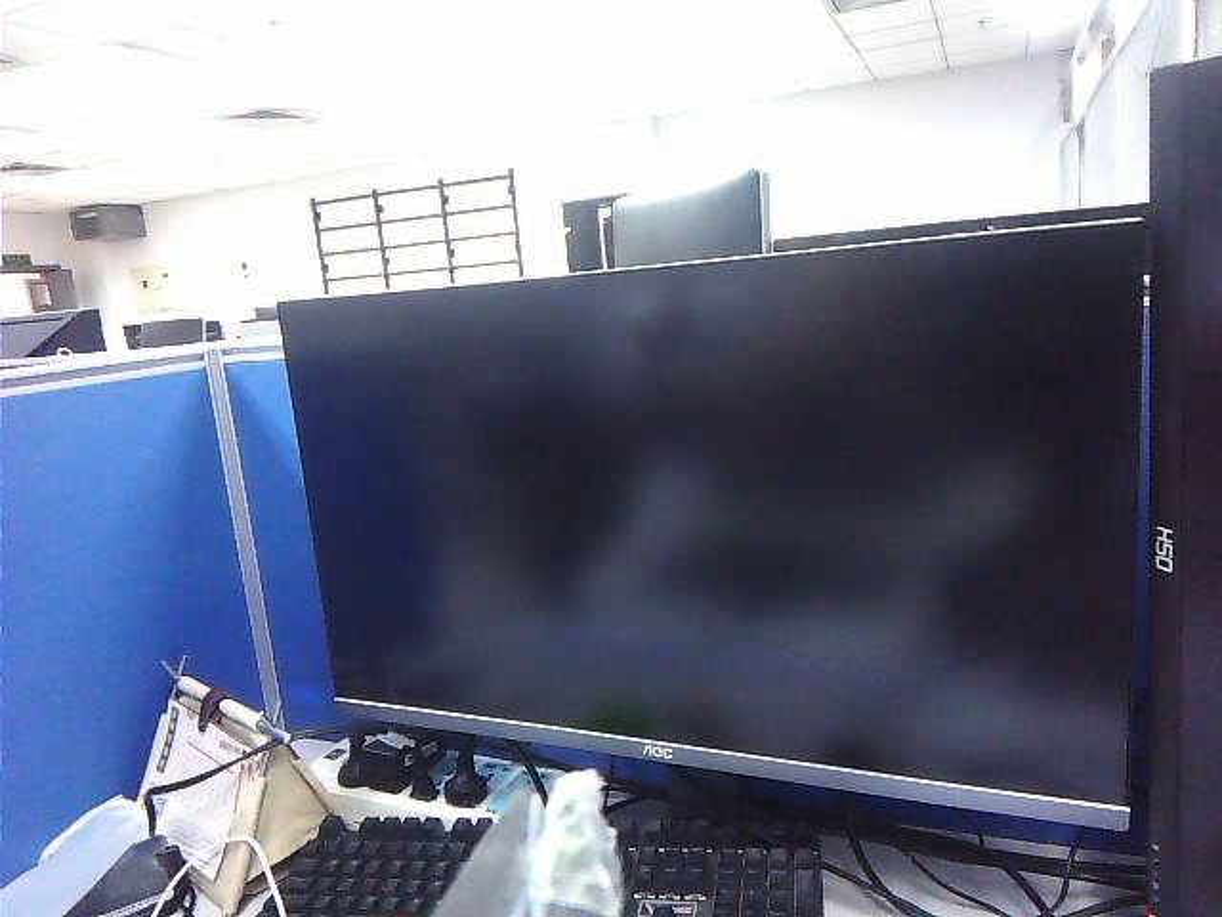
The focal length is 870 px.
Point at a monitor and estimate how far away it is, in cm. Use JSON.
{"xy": [783, 516], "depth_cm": 58.3}
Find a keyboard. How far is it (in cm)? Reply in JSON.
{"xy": [384, 868], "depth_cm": 70.3}
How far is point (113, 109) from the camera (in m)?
5.346
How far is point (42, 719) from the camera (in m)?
0.766
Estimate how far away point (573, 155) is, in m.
6.137
